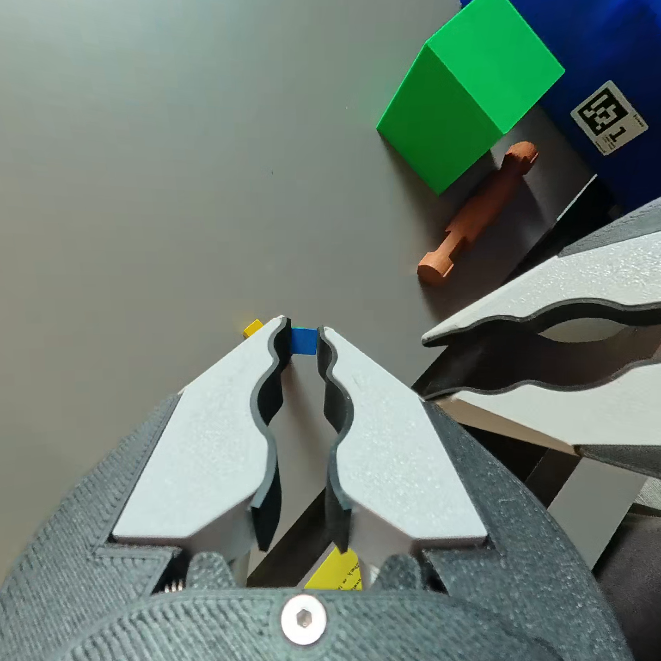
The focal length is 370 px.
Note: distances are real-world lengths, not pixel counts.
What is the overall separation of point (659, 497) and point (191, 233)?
161.2 cm

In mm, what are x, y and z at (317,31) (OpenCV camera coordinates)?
(-10, -186, 259)

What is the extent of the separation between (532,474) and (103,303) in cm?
28.2

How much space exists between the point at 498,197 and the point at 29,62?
27.7 centimetres

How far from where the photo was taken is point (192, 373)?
0.647ft

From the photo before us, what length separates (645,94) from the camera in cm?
25.6

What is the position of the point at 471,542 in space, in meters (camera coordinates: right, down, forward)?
(0.024, 0.037, 0.062)

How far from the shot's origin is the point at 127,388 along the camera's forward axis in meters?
0.186

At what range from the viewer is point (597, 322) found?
0.161m

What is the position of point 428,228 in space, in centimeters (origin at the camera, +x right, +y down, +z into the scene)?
(6.3, -6.4, 25.8)

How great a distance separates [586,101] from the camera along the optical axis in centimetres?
28.1

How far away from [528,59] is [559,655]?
264 millimetres

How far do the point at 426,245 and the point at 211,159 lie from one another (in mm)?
142

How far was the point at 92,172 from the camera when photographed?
0.662 feet

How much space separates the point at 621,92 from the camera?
0.865 feet

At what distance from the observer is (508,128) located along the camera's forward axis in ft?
0.687

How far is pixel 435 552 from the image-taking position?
0.060m

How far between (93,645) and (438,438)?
0.071 m
